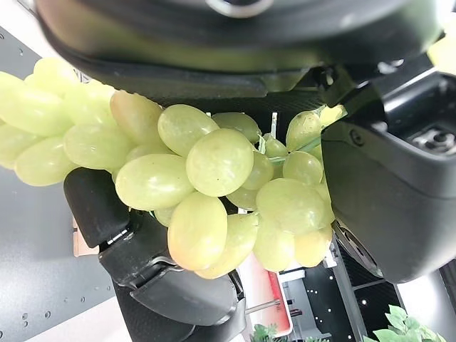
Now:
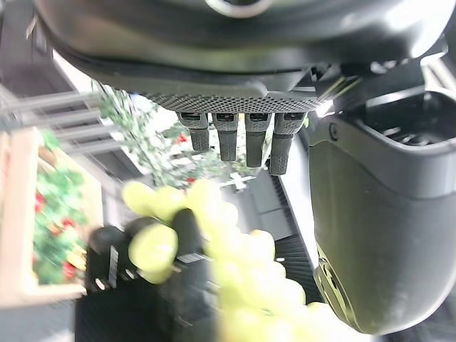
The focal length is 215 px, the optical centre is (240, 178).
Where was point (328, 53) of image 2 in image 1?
on the gripper
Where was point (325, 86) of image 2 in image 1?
on the gripper
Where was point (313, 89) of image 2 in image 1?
on the gripper
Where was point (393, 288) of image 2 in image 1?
on the gripper
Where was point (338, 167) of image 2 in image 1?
on the gripper
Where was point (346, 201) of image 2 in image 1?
on the gripper
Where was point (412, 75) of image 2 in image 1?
on the gripper
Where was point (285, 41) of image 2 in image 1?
on the gripper
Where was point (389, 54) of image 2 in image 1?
on the gripper
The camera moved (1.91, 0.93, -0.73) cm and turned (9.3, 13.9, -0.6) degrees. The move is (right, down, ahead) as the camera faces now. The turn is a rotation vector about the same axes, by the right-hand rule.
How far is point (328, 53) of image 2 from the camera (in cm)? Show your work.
Match in image 1: it moves with the camera, so can't triangulate
Estimated depth ≈ 4.8 cm
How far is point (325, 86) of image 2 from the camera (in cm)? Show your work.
Match in image 1: it moves with the camera, so can't triangulate
Estimated depth ≈ 6.1 cm
